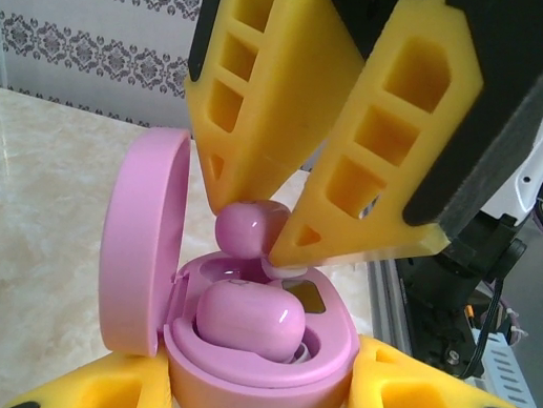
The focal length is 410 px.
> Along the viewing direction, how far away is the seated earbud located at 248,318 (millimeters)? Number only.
75
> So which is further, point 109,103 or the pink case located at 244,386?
point 109,103
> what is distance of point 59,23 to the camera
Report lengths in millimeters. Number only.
695
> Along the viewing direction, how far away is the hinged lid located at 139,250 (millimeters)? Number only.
68
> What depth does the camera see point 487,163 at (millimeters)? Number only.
69
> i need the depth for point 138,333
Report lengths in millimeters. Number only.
69
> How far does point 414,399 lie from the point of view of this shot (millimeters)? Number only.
71
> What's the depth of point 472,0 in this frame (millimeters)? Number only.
64
